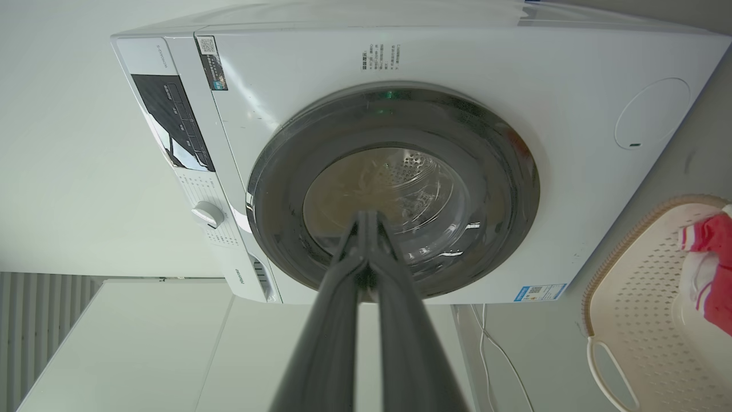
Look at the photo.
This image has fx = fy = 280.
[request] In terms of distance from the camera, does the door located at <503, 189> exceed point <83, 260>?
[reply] nope
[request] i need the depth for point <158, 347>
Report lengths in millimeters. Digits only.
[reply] 1312
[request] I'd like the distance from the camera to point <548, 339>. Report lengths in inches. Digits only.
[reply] 31.5
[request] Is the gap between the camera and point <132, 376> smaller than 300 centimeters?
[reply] yep
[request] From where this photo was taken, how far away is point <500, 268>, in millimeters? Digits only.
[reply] 621
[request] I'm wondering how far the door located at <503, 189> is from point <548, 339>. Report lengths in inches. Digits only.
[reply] 24.9
